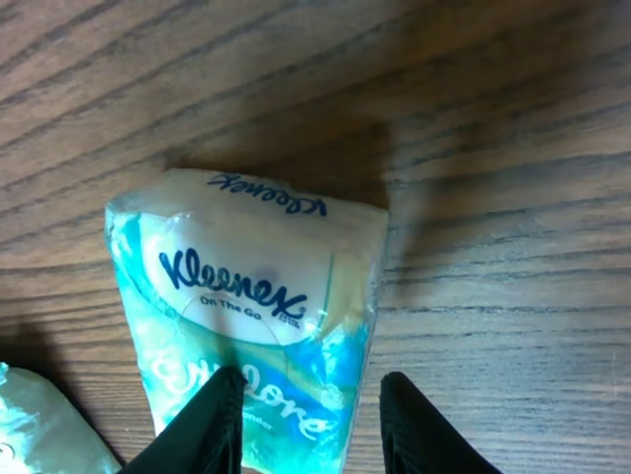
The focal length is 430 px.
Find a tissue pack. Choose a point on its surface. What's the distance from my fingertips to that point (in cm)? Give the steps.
Where the fingertips would meet: at (322, 391), depth: about 9.5 cm
Tissue pack: at (251, 310), depth: about 8.1 cm
Forward = object depth - fingertip depth = 8.1 - 9.5 = -1.4 cm
Right of the fingertips: about -1.4 cm
Down from the fingertips: about -2.0 cm
Total distance = sqrt(forward^2 + right^2 + down^2) = sqrt((-1.4)^2 + (-1.4)^2 + (-2.0)^2) = 2.8 cm
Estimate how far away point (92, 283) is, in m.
0.125
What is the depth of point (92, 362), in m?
0.148
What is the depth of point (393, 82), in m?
0.077
